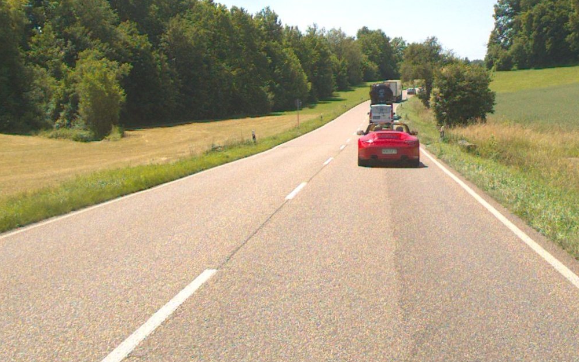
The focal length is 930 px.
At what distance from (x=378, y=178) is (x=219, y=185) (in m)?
3.90

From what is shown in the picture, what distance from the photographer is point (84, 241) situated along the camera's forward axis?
1316 cm

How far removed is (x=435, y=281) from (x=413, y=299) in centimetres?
83

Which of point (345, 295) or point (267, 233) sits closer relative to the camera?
point (345, 295)

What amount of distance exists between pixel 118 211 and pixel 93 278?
7.71 m

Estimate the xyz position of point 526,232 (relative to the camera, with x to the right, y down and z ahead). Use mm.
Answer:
(3207, 679, 12494)

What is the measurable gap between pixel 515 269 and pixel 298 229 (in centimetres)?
428

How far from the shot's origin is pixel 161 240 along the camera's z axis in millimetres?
12653

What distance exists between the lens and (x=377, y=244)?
37.5ft

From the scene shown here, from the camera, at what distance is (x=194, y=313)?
7.64 m

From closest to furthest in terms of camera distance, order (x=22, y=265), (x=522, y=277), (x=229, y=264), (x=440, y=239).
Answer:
1. (x=522, y=277)
2. (x=229, y=264)
3. (x=22, y=265)
4. (x=440, y=239)

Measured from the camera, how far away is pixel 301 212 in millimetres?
15479

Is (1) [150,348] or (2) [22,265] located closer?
(1) [150,348]

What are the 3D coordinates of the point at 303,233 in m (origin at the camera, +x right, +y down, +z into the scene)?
(0.19, 0.67, 12.78)

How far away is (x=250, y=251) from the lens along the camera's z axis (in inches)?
432

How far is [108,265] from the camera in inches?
417

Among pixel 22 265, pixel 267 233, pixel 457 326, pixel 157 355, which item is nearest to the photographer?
pixel 157 355

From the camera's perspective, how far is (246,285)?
29.3 ft

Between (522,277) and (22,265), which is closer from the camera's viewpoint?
(522,277)

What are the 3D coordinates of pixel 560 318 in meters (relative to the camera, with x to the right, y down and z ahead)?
(2.09, 1.03, 7.14)

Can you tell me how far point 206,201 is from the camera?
60.2 feet

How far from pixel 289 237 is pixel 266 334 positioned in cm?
543

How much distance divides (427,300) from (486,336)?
1379mm
